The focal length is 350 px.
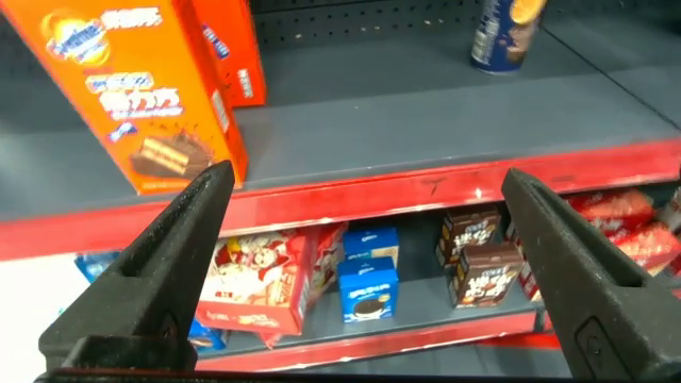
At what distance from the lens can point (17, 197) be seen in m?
0.32

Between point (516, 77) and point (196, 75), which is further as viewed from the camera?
point (516, 77)

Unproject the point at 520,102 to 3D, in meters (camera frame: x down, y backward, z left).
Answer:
(-0.101, -0.381, -0.199)

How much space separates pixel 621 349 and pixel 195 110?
270 millimetres

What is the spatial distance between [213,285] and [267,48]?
31.5 cm

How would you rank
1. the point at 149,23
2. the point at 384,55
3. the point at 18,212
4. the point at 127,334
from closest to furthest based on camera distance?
the point at 127,334
the point at 149,23
the point at 18,212
the point at 384,55

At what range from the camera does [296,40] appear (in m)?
0.47

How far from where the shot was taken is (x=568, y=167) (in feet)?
1.09

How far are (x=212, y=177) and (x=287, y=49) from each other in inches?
15.98

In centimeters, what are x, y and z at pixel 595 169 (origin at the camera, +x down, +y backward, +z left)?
(-2.4, -33.3, -24.7)

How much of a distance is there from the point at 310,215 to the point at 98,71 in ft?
0.62

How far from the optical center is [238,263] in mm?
417

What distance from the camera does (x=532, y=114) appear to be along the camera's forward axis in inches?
14.43

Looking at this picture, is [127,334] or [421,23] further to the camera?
[421,23]

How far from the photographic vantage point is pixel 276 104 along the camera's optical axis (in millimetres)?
391

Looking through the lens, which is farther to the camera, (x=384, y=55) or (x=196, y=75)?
(x=384, y=55)

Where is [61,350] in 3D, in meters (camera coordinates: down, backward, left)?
(0.028, -0.062, 0.050)

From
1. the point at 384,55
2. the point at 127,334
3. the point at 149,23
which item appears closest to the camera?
the point at 127,334

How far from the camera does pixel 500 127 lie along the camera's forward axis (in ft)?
1.17

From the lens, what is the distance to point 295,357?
61.5cm

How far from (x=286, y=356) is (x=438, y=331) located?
0.27 m

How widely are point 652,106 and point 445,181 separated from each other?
26.0cm

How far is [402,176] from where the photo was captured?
316 mm
